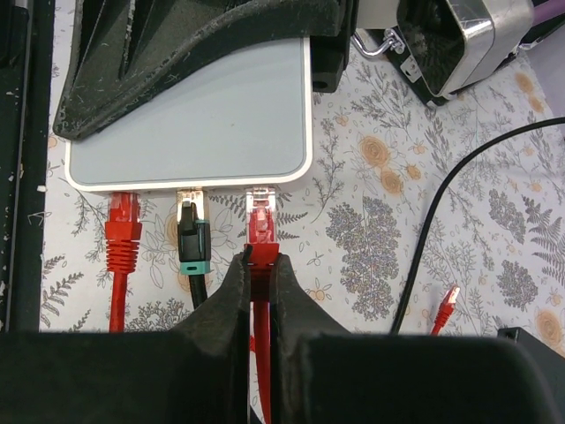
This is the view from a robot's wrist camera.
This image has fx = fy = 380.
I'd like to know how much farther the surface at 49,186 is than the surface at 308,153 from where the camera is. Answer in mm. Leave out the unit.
155
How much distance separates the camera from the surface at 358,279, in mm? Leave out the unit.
380
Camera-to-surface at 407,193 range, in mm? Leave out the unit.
447
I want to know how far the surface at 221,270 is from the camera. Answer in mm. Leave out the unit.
331
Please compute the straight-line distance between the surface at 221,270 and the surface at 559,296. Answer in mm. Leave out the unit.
423
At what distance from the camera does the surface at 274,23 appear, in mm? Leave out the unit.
139
